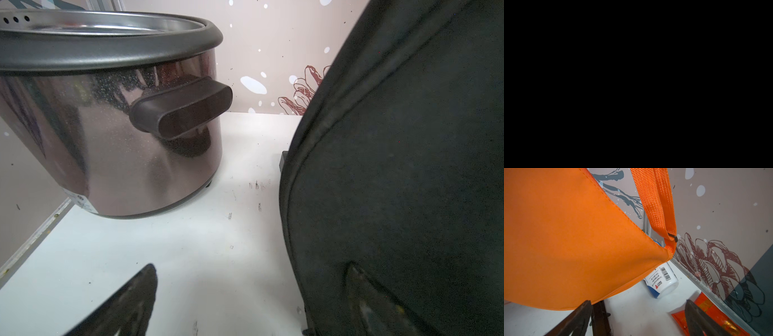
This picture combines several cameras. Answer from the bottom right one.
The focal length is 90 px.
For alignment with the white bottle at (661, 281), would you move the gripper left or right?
right
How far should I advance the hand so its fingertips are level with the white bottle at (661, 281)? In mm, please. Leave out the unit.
81
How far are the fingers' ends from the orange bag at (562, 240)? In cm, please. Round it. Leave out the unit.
10
